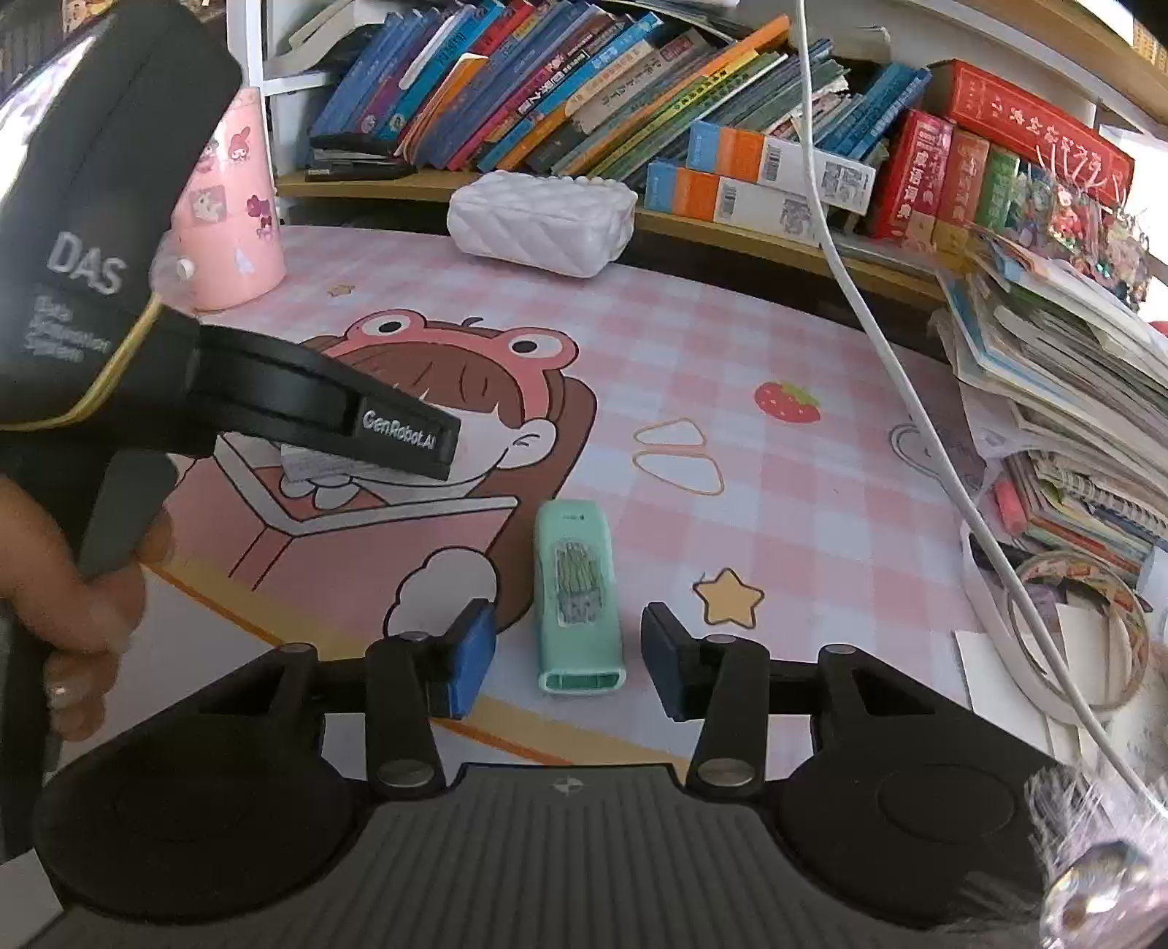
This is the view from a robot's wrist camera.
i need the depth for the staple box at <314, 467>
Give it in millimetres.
~206 mm.
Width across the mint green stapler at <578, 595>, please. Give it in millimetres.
~21 mm.
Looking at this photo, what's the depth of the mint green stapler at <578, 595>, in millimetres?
~137 mm.
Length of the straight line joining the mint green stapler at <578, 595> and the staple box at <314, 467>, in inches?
~5.2 in.
